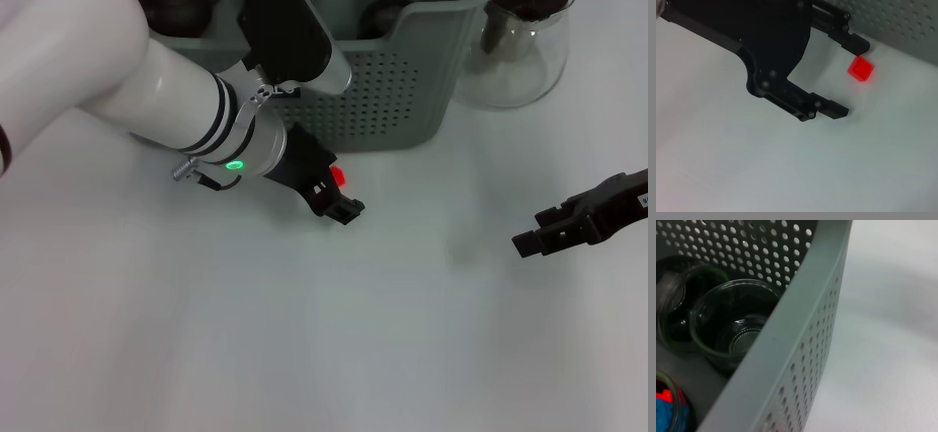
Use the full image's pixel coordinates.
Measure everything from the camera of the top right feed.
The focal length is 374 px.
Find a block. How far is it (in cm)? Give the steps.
Position in the image: (859, 68)
Opposite edges: (854, 78), (867, 60)
Size in the image = √((867 - 854)² + (78 - 60)²) = 22 px
Actual size ≈ 1.9 cm
Depth = focal length × actual size / size in the image = 374 × 1.9 / 22 = 32.3 cm
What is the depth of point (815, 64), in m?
0.35
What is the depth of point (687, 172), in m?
0.36
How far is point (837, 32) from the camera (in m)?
0.30
